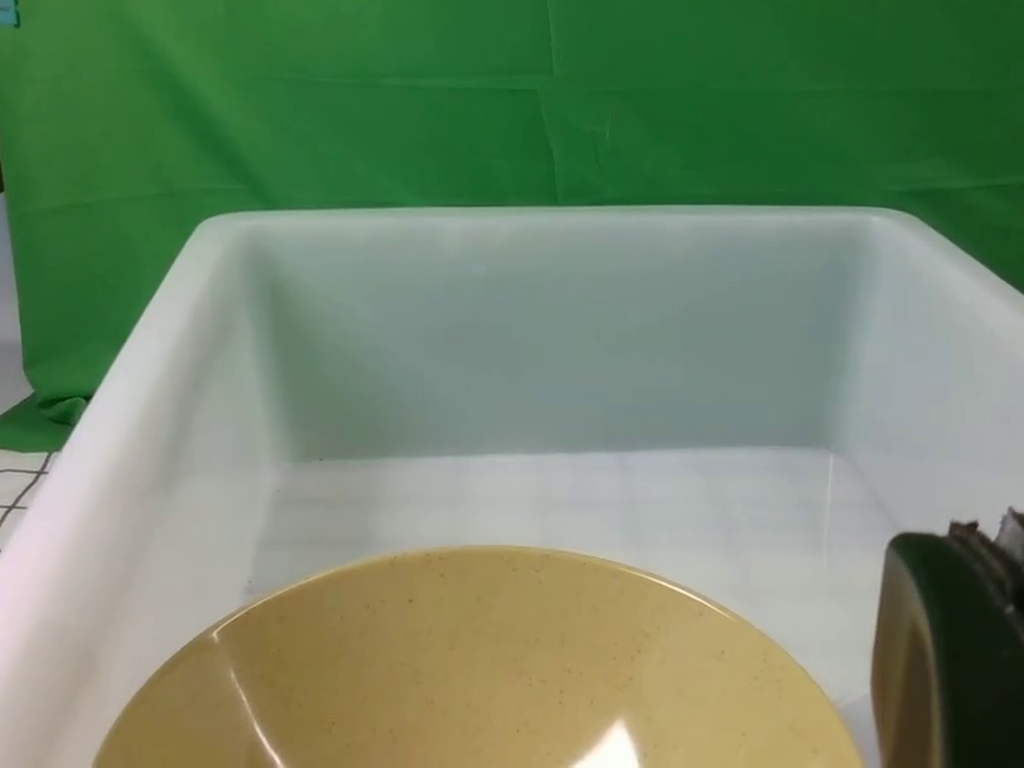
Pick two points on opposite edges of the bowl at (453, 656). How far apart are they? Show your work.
Actual size ≈ 20.6 cm
Edge pixels: (172, 657), (791, 657)
Size in pixels = 791 − 172 = 619 px
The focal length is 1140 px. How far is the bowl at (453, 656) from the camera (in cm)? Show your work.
Depth = focal length × actual size / size in pixels = 1140 × 20.6 / 619 = 37.9 cm
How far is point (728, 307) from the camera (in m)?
0.67
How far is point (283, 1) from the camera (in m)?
0.64
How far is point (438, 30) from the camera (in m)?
0.64
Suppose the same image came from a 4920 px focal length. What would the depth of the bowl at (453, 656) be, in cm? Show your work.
Depth = focal length × actual size / size in pixels = 4920 × 20.6 / 619 = 163.7 cm
